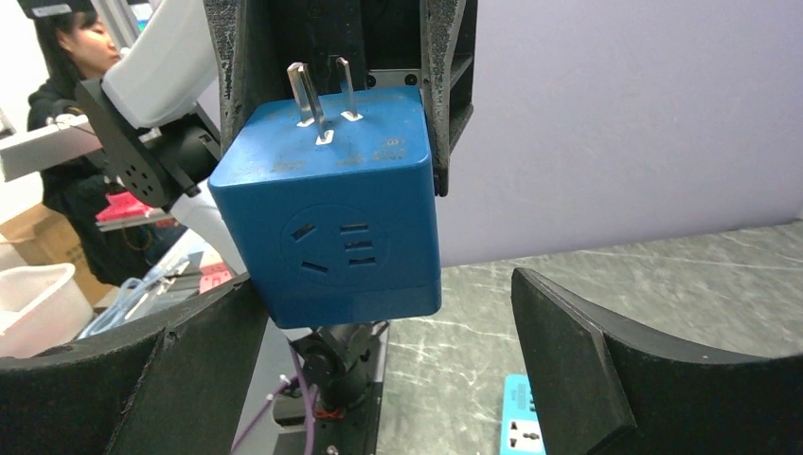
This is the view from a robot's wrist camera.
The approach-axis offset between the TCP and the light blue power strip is 76 mm.
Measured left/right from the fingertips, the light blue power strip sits 131 mm right.
